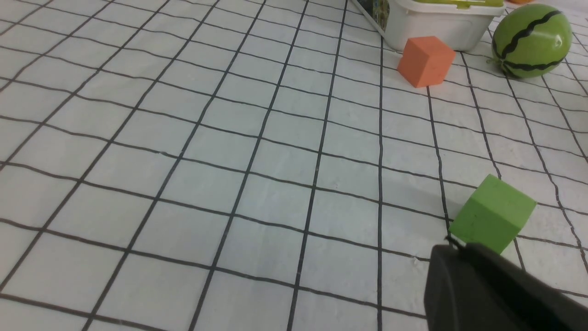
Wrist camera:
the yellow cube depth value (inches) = no yellow cube in this image
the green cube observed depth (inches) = 10
